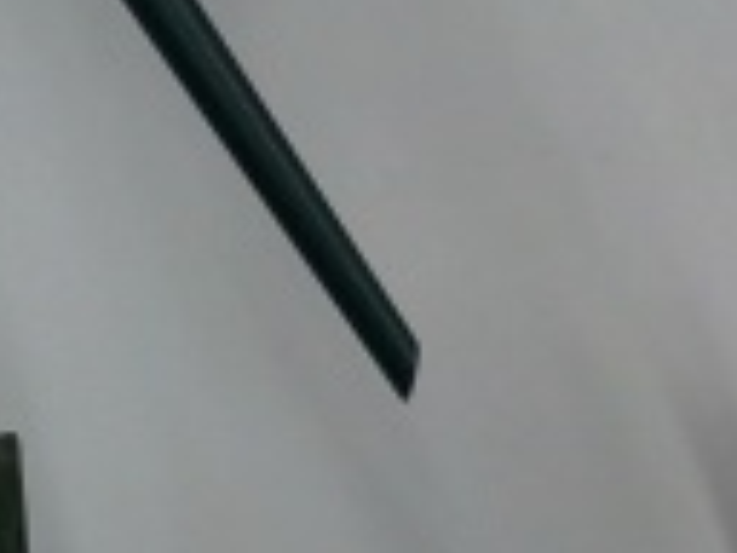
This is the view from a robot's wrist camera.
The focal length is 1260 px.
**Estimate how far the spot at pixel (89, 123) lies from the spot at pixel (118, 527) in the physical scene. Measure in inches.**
Close to 3.1 in.

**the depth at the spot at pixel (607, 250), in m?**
It's 0.287 m away.

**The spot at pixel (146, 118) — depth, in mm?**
Somewhere near 246 mm.

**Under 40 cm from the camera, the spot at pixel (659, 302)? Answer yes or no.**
yes

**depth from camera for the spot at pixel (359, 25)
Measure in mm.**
287 mm, roughly.

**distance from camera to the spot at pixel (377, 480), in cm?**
Approximately 22.8 cm.

